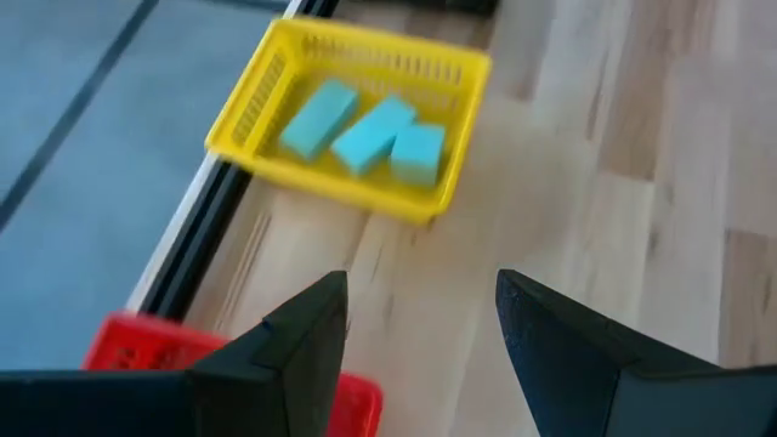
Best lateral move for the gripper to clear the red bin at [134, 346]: right.
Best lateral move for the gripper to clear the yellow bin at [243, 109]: right.
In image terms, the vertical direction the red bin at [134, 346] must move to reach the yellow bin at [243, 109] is up.
